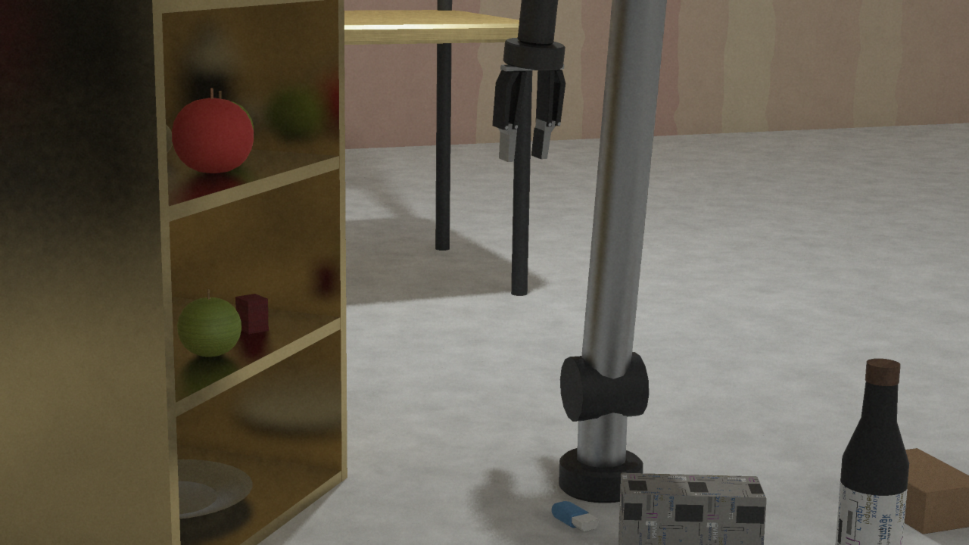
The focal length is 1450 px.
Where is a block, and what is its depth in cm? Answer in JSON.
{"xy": [253, 312], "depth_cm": 151.9}
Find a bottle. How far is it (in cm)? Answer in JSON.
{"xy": [874, 465], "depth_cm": 131.0}
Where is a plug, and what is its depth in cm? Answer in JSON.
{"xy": [574, 515], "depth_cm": 151.5}
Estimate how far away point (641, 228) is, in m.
1.522
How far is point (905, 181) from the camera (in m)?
3.714
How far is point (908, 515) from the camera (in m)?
1.538
